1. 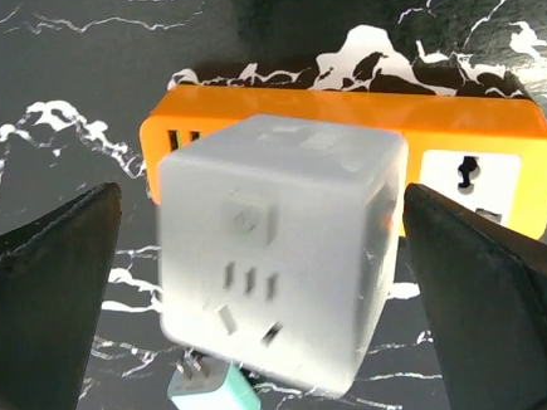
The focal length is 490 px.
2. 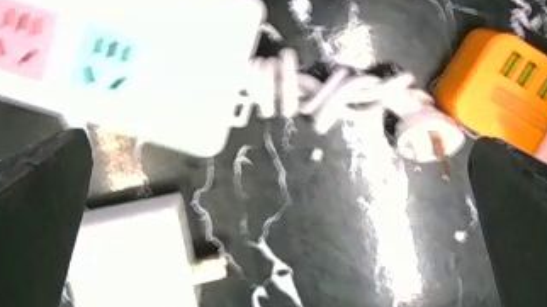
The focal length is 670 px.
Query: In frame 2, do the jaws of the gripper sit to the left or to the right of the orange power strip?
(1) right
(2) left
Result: 2
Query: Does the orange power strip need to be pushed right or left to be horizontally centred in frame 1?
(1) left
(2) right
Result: 1
